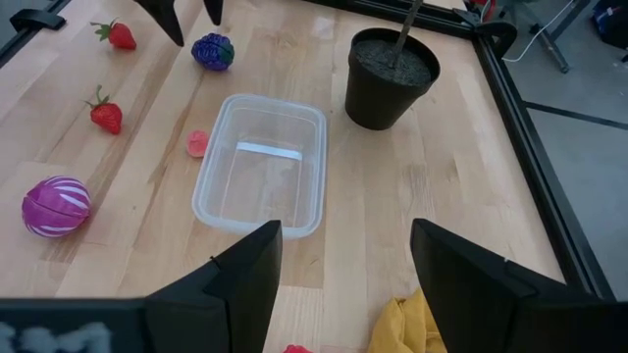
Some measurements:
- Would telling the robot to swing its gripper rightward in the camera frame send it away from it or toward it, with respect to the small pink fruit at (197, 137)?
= away from it
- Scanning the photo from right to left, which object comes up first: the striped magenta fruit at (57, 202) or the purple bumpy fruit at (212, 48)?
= the purple bumpy fruit
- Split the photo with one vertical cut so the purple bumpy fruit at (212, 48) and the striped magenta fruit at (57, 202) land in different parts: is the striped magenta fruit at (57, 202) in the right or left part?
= left
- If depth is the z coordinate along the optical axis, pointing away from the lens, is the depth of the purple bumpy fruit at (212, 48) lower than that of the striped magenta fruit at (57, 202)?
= no
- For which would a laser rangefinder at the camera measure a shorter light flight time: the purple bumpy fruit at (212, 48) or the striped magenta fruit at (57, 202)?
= the striped magenta fruit
